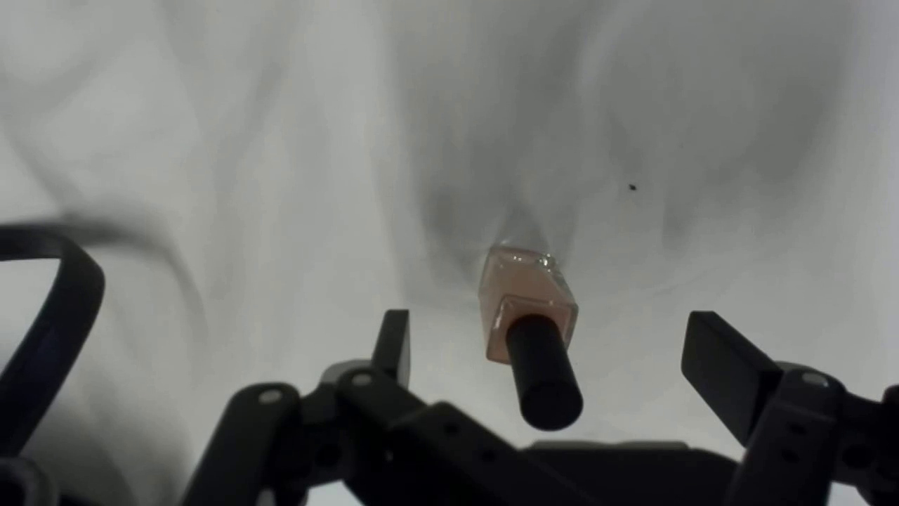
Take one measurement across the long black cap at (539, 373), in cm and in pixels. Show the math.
Real size ~ 1.6 cm
Edges: (514, 379), (571, 366)
Size in the image = sqrt((571 - 514)**2 + (379 - 366)**2) = 58 px
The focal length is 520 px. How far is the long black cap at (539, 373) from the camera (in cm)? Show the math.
Distance from the camera = focal length * real size / size in the image = 520 * 1.6 / 58 = 14.3 cm
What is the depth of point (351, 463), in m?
0.12
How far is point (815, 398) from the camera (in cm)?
10.9
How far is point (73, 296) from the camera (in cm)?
16.4
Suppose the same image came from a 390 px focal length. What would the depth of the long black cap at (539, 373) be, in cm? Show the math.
Distance from the camera = focal length * real size / size in the image = 390 * 1.6 / 58 = 10.8 cm
